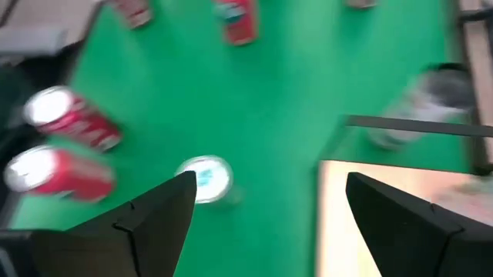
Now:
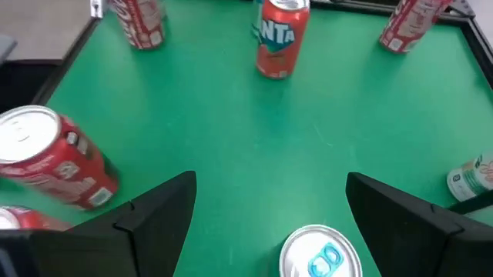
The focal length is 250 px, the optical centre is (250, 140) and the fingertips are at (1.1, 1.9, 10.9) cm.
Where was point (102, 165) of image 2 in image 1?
[107, 122]
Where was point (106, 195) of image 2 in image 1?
[113, 142]
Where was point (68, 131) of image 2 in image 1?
[77, 102]
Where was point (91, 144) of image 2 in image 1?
[98, 107]
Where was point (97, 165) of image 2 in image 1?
[102, 121]
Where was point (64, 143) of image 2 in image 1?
[75, 109]
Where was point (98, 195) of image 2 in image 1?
[106, 141]
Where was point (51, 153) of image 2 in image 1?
[67, 116]
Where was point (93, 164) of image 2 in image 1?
[99, 121]
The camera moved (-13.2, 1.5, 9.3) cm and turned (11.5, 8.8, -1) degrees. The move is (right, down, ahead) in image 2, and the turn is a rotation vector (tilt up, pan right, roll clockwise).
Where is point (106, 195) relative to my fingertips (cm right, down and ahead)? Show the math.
Same point in image 1: (113, 142)
Lens distortion: small
Without the rotation = (113, 142) rotated by (-11.5, -8.8, 1) degrees = (53, 193)
Disparity in x = 53 - 106 = -53 px
Pixels from centre = 53 - 250 = -197 px
Depth = (focal length × move right - pixels from centre × move ahead) / disparity = (250 × (-13.2) - (-197) × 9.3) / (-53) = (-3300 - (-1832.1)) / (-53) = -1467.9 / (-53) = 27.7 cm
Right of the camera ≈ -16.1 cm
Down from the camera ≈ 6.2 cm
Offset = (right, down, depth) - fingertips = (-16.1, 6.2, 27.7) - (1.1, 1.9, 10.9) = (-17.2, 4.3, 16.8) cm
Is that point where the fingertips would close? no
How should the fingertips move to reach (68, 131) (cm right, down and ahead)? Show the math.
Same point in image 1: (77, 102)
Lens distortion: small
Without the rotation = (77, 102) rotated by (-11.5, -8.8, 1) degrees = (16, 147)
Disparity in x = 16 - 68 = -52 px
Pixels from centre = 16 - 250 = -234 px
Depth = (focal length × move right - pixels from centre × move ahead) / disparity = (250 × (-13.2) - (-234) × 9.3) / (-52) = (-3300 - (-2176.2)) / (-52) = -1123.8 / (-52) = 21.6 cm
Right of the camera ≈ -16.0 cm
Down from the camera ≈ -0.8 cm
Offset = (right, down, depth) - fingertips = (-16.0, -0.8, 21.6) - (1.1, 1.9, 10.9) = (-17.1, -2.7, 10.7) cm
Is that point where the fingertips would close? no
